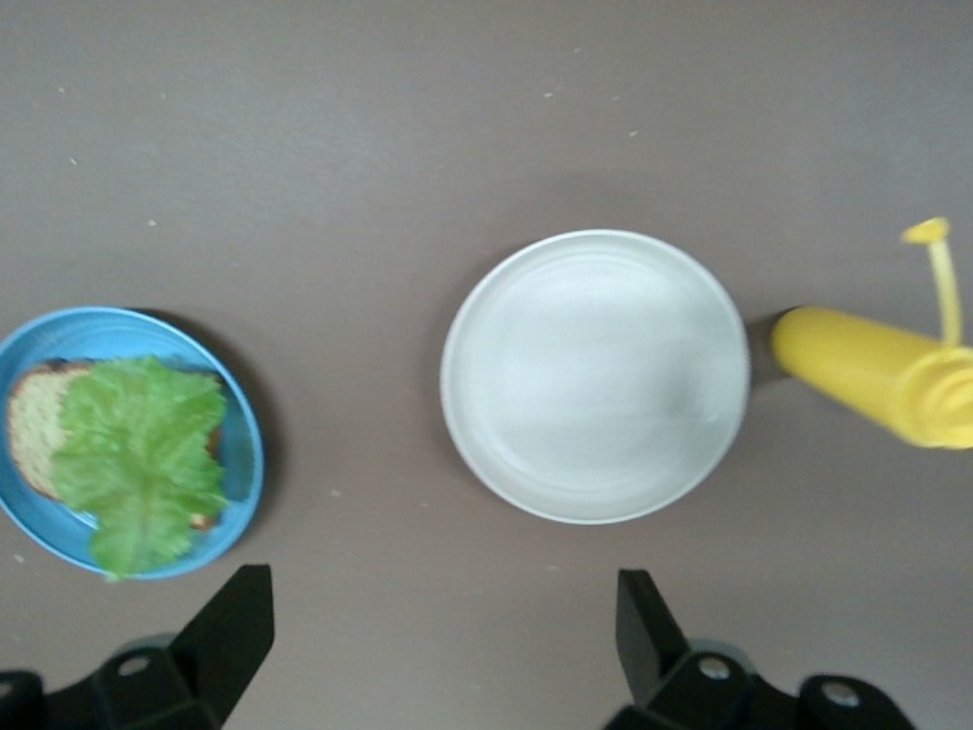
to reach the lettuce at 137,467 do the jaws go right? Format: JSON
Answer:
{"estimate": false}
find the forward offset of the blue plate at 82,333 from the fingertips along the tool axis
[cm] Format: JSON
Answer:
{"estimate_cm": 24.3}
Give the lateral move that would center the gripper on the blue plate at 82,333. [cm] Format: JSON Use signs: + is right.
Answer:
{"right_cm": -26.4}
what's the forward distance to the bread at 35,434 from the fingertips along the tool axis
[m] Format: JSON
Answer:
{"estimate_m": 0.241}
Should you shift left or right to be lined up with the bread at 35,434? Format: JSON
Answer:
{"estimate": "left"}
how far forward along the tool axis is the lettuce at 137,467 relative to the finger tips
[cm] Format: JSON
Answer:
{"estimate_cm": 22.4}
